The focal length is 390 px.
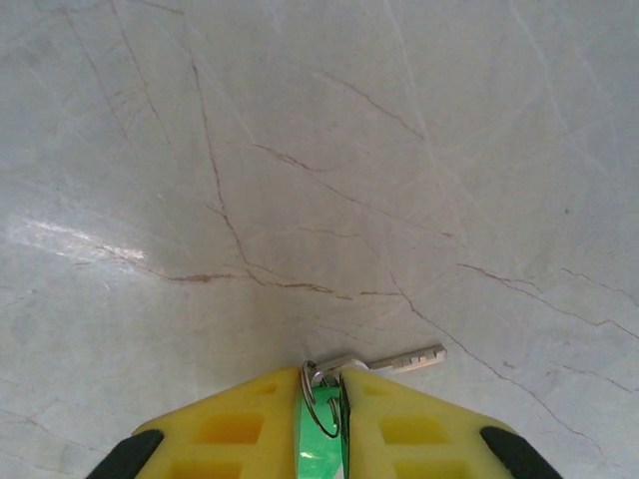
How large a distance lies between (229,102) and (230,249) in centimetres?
2.9

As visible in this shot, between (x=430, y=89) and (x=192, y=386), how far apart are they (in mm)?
86

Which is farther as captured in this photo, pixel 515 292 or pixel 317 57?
pixel 515 292

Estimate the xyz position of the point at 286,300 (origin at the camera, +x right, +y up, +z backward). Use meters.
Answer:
(-0.007, -0.014, -0.089)

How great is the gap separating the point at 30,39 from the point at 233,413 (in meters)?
0.07

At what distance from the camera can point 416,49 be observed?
0.07 meters

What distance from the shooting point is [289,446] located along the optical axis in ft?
0.22

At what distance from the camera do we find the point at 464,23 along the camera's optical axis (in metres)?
0.07

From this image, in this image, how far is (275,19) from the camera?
2.57 inches

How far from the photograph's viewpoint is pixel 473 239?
0.09 metres

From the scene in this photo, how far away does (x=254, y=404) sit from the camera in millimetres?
72

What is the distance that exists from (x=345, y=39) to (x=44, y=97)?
0.171 ft

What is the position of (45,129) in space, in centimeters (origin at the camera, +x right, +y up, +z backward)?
(-4.7, 1.9, -6.7)

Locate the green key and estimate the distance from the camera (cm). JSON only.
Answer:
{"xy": [403, 360], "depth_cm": 10.2}

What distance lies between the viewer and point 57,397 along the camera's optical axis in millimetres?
91

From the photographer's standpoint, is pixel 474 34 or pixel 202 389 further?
pixel 202 389

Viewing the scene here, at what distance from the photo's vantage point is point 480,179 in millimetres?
83
